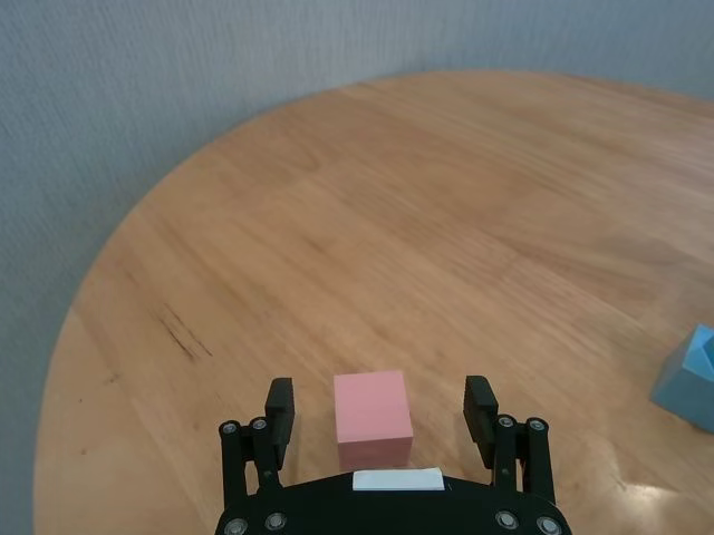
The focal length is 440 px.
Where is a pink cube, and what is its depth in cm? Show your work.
Pixel: (375, 434)
Opposite edges: (337, 423), (409, 417)
Span in pixels = sqrt((409 - 337)^2 + (423 - 417)^2) = 72 px
Physical span: about 2.9 cm
Depth = focal length * physical span / span in pixels = 440 * 2.9 / 72 = 17.7 cm
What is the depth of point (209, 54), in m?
0.379
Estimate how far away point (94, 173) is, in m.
0.397
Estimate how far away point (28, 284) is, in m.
0.432
